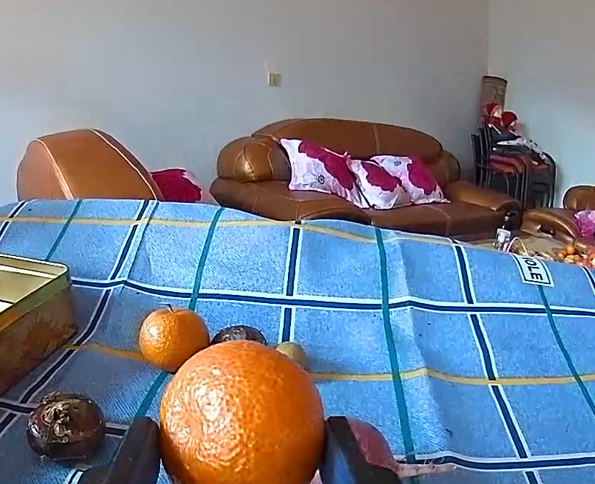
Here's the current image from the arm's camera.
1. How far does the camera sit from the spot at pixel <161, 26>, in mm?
2387
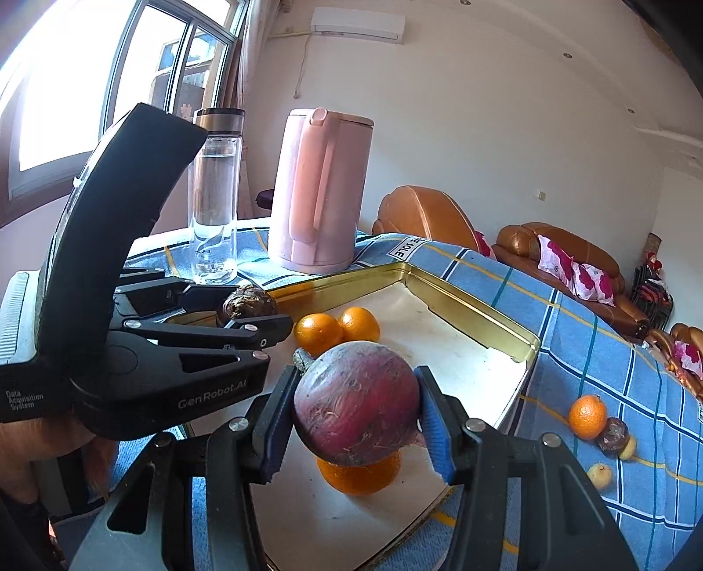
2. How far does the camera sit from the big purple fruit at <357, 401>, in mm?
86
